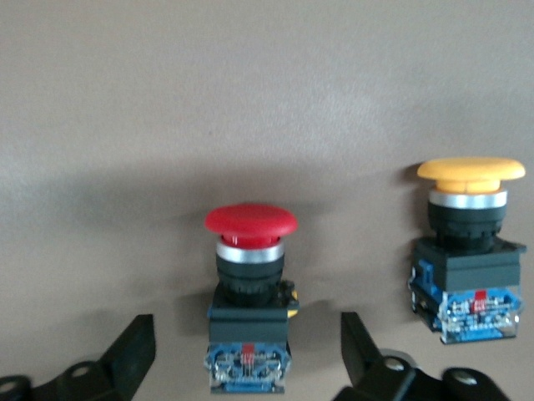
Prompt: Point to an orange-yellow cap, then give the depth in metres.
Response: 471,170, 0.122 meters

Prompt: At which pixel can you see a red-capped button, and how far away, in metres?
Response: 250,276, 0.129 meters

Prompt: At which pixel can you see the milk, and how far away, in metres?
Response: This photo doesn't show any milk.

